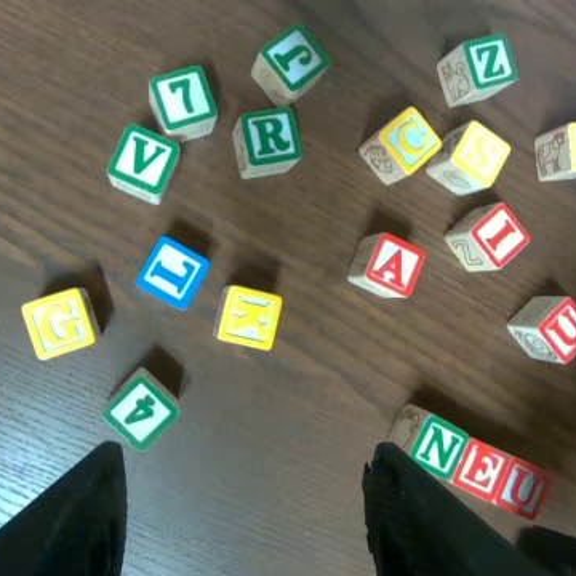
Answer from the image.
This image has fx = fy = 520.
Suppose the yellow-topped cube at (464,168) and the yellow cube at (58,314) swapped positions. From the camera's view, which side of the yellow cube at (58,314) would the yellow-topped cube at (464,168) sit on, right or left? left
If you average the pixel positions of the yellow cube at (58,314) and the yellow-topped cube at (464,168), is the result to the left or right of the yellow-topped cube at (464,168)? left
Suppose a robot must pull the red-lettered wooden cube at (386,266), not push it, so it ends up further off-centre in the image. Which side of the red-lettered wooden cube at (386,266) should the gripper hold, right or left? right
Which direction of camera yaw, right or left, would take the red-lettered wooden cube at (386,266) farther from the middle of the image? left
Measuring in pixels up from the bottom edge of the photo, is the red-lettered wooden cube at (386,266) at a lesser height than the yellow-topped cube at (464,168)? yes
